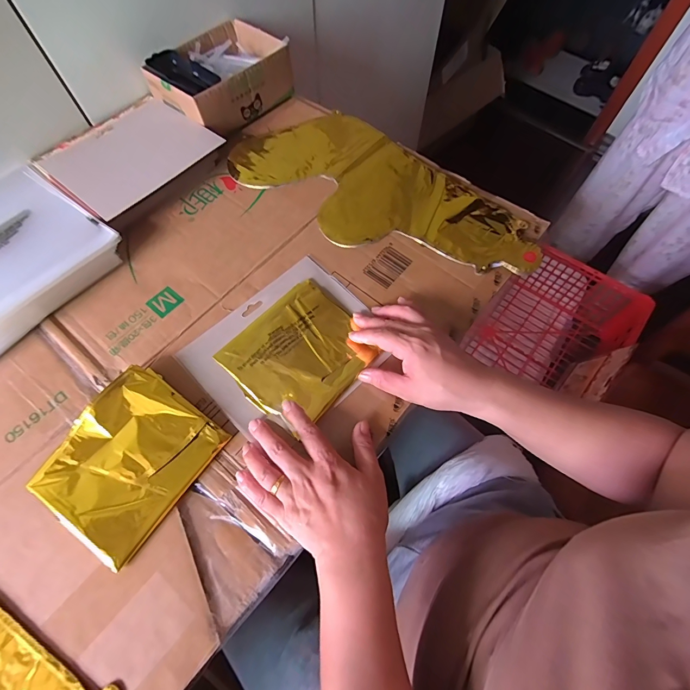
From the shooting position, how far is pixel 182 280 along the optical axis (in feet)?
1.468

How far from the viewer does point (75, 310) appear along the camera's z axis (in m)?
0.433

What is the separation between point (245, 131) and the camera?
0.579 m

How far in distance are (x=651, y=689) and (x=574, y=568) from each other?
6.3 cm

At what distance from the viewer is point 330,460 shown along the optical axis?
0.324 meters

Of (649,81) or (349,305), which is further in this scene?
(649,81)

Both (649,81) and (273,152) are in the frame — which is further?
(649,81)

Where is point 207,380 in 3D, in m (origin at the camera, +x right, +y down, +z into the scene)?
(-0.147, 0.038, 0.387)

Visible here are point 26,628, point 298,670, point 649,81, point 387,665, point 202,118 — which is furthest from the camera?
point 649,81

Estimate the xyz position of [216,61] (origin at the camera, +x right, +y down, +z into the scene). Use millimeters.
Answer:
(-208, -460, 586)

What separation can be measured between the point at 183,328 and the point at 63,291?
0.493ft

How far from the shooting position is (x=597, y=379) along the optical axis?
0.678 metres

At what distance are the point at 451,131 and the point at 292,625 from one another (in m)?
2.082

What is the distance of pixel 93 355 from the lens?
0.408 metres

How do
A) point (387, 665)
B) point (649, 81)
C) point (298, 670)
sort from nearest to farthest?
point (387, 665) → point (298, 670) → point (649, 81)

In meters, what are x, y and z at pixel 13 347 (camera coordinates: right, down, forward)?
(-0.381, 0.003, 0.416)

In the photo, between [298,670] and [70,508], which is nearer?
[70,508]

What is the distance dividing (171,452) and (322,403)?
152 millimetres

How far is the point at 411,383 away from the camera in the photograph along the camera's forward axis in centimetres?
35.4

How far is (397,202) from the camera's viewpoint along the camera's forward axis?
501mm

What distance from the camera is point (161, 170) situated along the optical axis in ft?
1.665

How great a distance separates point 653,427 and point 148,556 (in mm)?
473

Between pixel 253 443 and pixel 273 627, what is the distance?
306 millimetres
